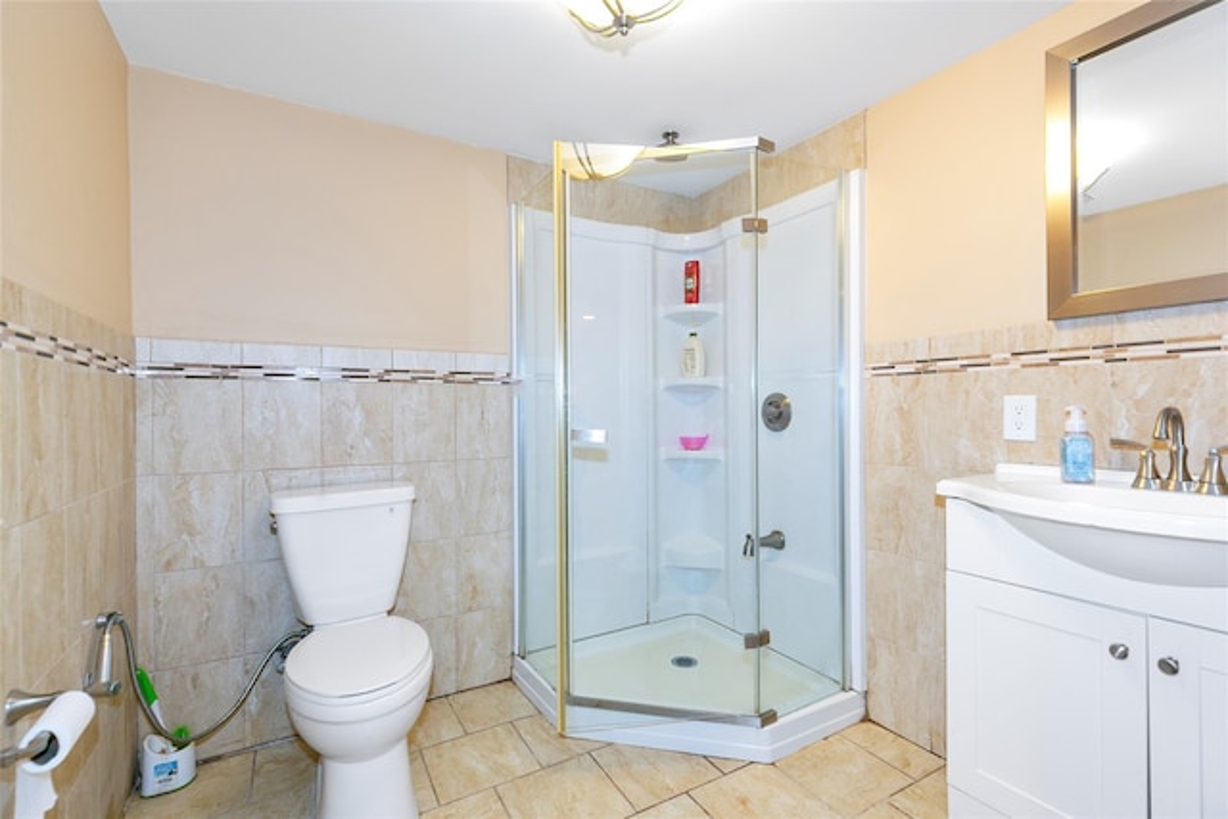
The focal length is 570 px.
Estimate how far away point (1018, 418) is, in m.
1.585
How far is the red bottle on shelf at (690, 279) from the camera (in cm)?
239.8
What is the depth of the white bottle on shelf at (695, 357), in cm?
241.0
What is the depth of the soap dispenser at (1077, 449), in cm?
138.0
